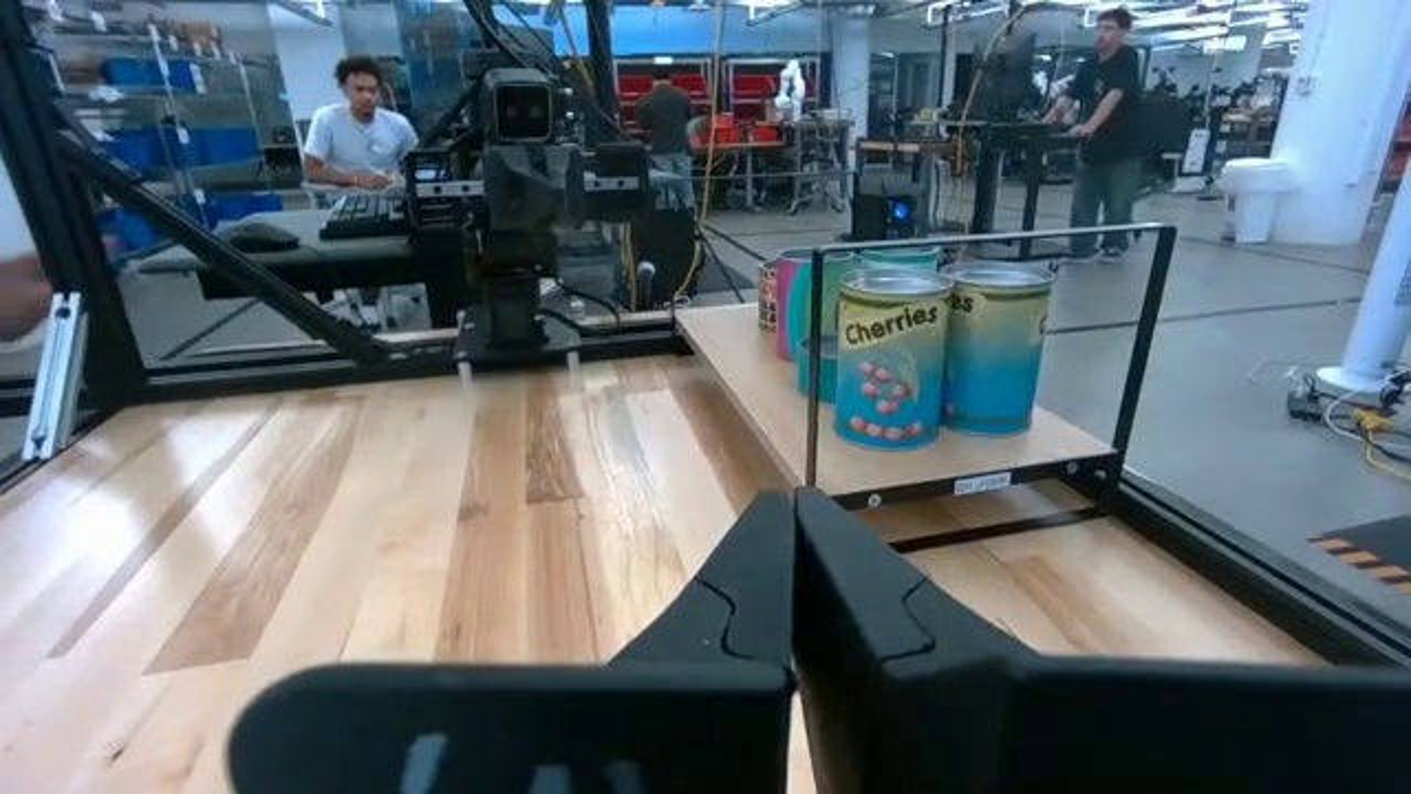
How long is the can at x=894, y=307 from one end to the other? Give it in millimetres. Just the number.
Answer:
110
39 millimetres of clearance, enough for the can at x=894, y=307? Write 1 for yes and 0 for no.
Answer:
0
